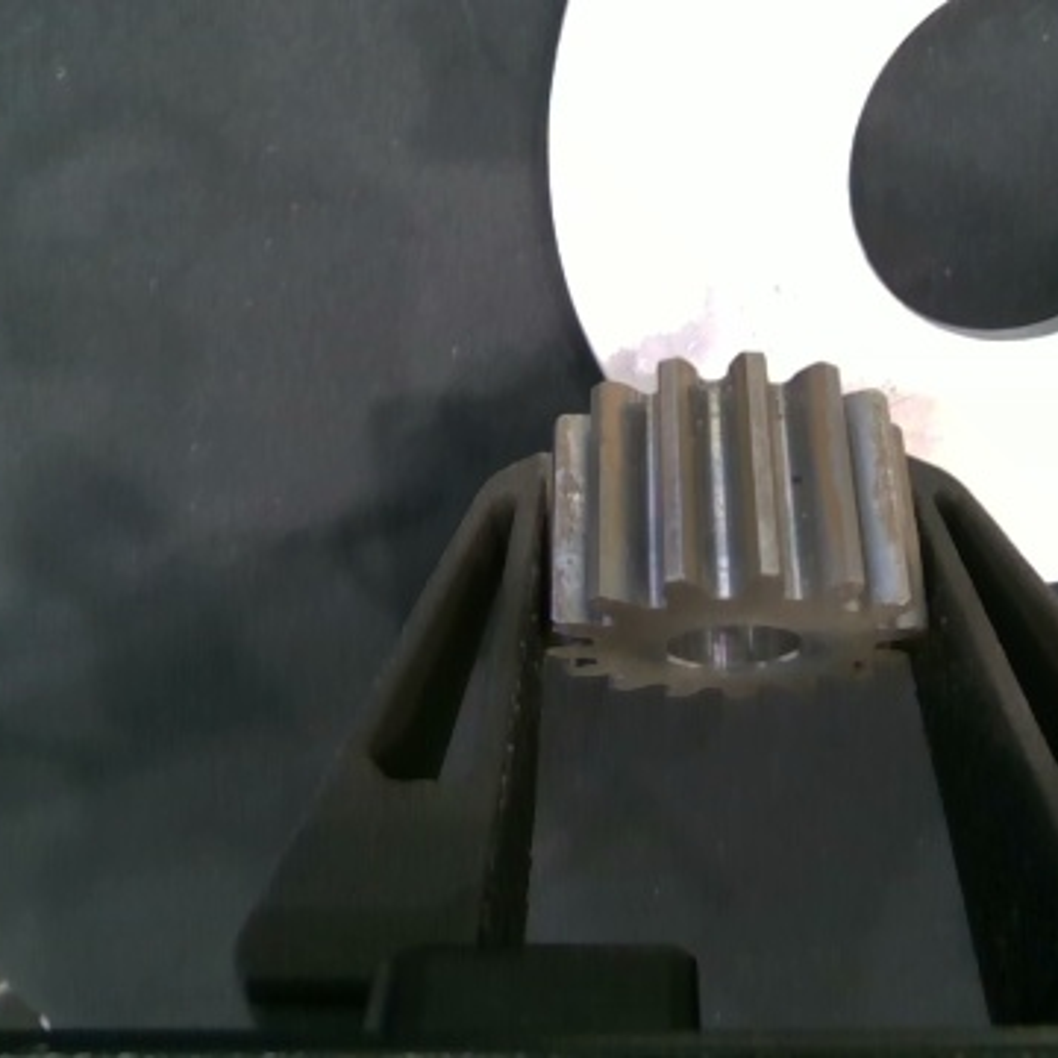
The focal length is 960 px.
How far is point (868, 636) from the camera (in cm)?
10.1
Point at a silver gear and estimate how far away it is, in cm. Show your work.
Location: (736, 548)
Opposite edges: (553, 545), (909, 506)
Apparent size = √((909 - 553)² + (545 - 506)²) = 358 px
Real size ≈ 3.8 cm
Distance = focal length × real size / apparent size = 960 × 3.8 / 358 = 10.2 cm
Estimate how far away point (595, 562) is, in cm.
9.7
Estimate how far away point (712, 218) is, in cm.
14.4
